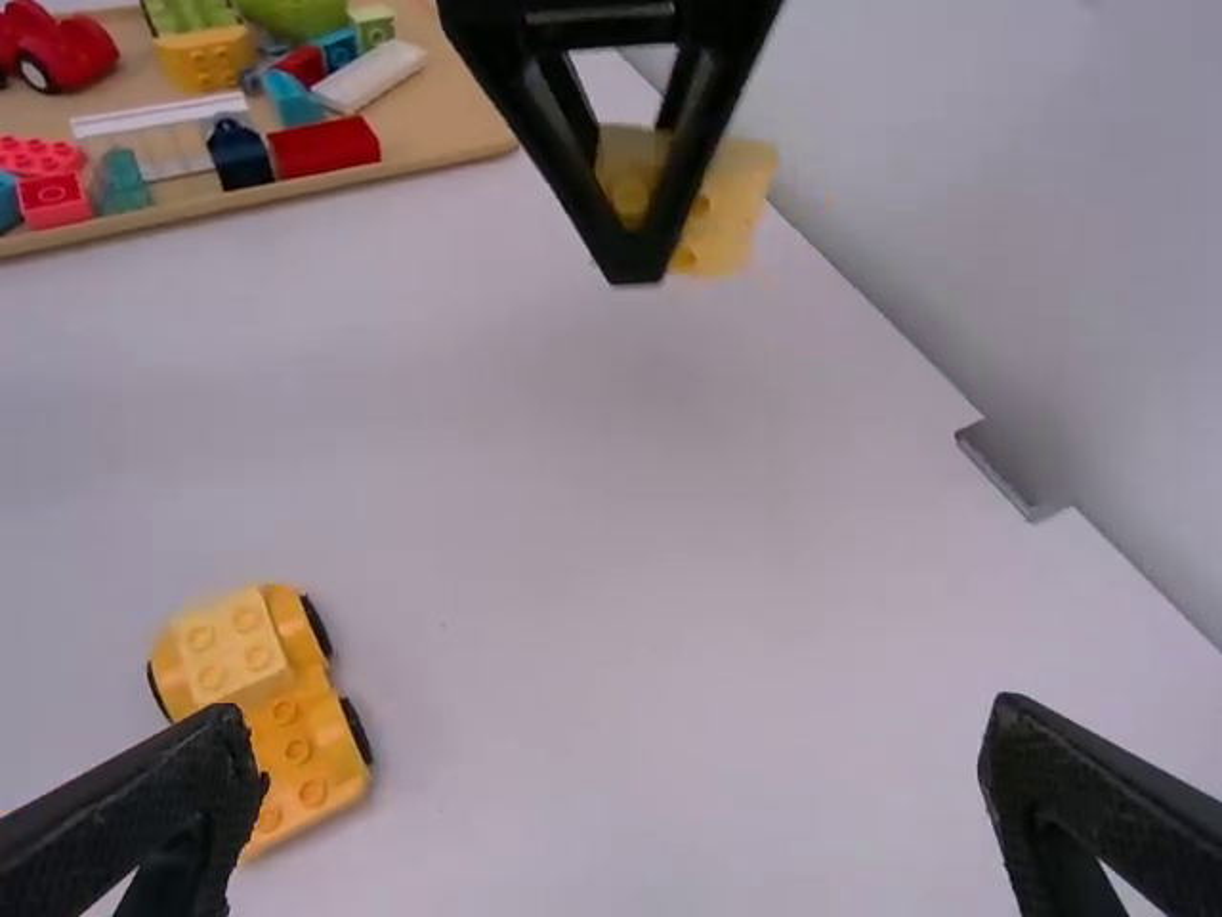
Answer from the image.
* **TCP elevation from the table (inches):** 8.2
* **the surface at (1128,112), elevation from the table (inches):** 6.1
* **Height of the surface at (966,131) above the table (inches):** 4.2
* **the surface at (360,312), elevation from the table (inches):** 0.0
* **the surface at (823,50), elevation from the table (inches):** 3.6
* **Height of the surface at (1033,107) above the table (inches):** 5.3
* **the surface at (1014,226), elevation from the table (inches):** 3.2
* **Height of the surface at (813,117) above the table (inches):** 2.1
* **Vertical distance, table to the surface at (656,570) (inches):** 0.0
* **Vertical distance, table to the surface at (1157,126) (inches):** 6.1
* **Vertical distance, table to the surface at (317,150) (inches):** 1.0
